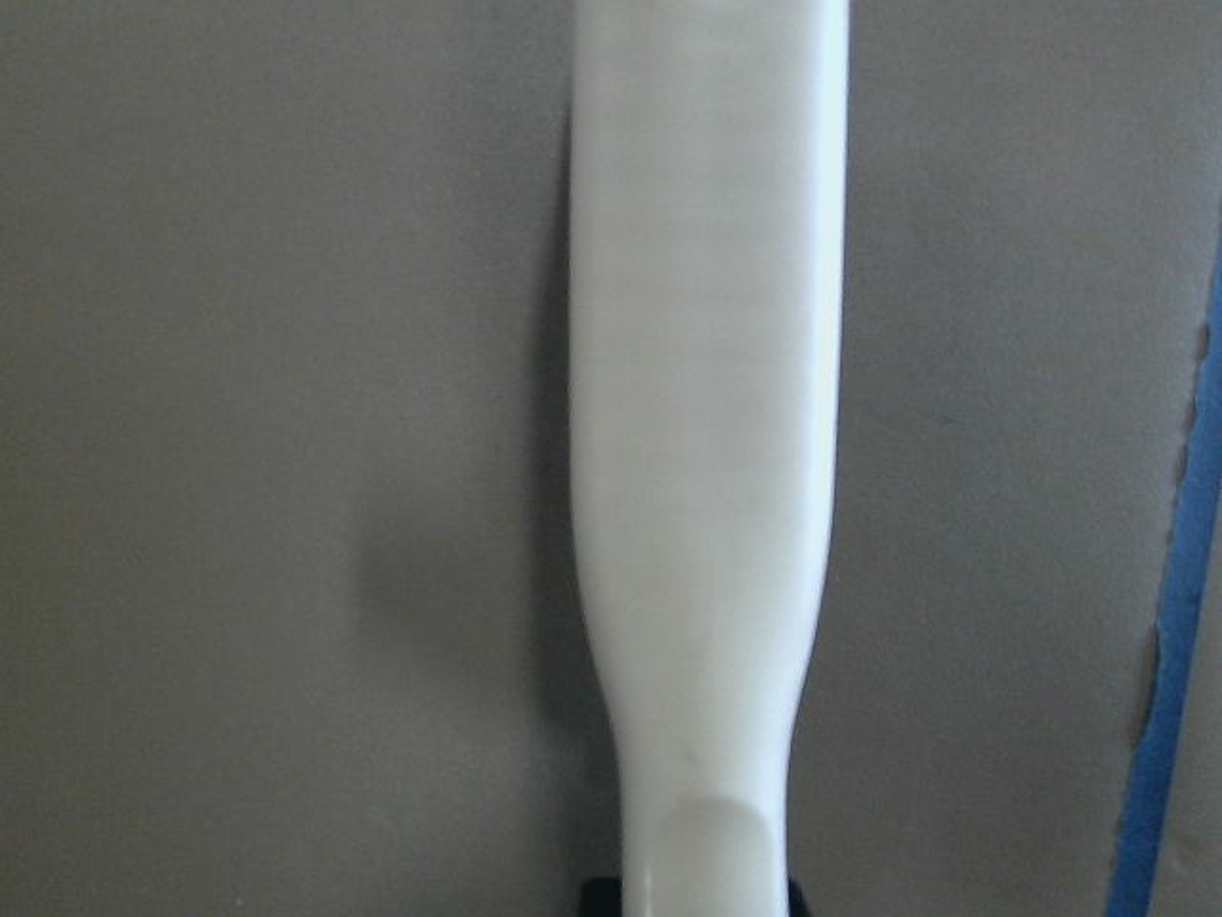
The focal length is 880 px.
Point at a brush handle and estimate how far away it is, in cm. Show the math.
Location: (707, 100)
Edges: (573, 455), (832, 460)
Size in pixels = sqrt((832 - 573)^2 + (460 - 455)^2) = 259 px
Real size: about 4.5 cm
Distance from the camera = focal length * real size / size in pixels = 880 * 4.5 / 259 = 15.3 cm
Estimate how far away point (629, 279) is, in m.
0.15
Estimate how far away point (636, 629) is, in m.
0.14
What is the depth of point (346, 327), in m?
0.21
